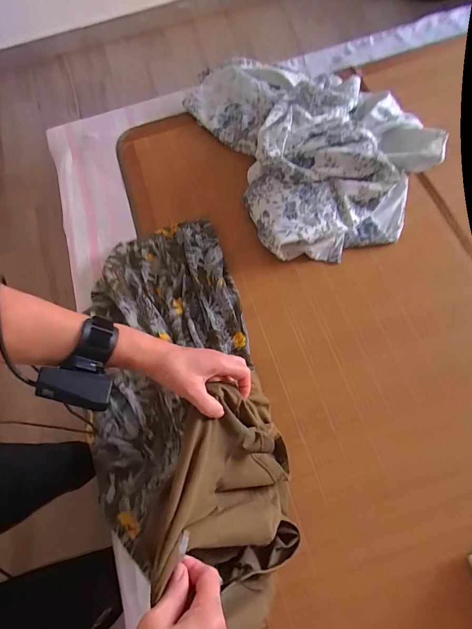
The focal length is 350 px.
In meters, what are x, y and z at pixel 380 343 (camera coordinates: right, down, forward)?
(0.322, 0.065, 0.791)

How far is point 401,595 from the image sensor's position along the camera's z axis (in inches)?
23.07

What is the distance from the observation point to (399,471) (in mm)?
653

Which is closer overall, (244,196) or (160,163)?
(244,196)

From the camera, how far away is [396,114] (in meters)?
0.924

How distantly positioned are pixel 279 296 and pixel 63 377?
1.881 feet

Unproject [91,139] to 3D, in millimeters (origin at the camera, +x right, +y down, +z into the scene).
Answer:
(-404, -487, 986)

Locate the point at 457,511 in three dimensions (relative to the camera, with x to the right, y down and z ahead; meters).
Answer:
(0.386, 0.343, 0.616)

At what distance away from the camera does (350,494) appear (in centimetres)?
64.8

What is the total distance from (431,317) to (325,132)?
1.620 ft

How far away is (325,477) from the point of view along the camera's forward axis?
26.27 inches

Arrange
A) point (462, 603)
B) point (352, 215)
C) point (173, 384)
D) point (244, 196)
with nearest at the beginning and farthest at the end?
point (173, 384) < point (462, 603) < point (352, 215) < point (244, 196)

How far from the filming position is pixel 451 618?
0.568 m

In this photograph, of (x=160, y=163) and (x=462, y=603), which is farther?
(x=160, y=163)

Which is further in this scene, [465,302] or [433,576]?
[465,302]

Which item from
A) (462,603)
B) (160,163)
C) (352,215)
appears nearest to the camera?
(462,603)

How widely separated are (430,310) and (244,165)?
0.605 meters

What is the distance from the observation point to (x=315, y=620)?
1.952ft

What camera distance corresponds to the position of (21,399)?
792 millimetres

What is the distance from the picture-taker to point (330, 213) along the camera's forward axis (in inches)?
31.11

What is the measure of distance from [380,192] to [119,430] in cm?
76.2

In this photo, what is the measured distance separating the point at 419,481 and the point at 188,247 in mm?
672

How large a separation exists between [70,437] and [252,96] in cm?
98.0
